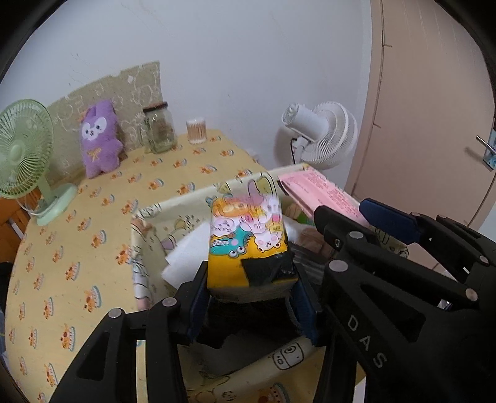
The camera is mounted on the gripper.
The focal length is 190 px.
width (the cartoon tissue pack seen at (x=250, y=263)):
4.9 cm
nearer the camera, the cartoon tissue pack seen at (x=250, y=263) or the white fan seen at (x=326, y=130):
the cartoon tissue pack
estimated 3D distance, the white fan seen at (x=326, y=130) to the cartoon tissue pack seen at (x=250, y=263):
66.8 cm
